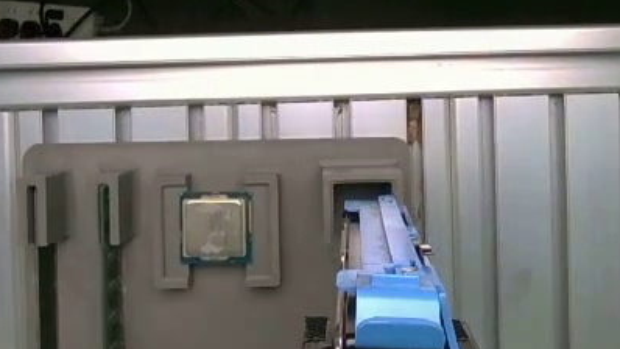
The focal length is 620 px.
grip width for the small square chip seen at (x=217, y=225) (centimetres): 3.5
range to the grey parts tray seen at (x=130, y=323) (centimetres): 32.6
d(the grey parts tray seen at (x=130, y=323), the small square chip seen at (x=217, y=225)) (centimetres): 7.4
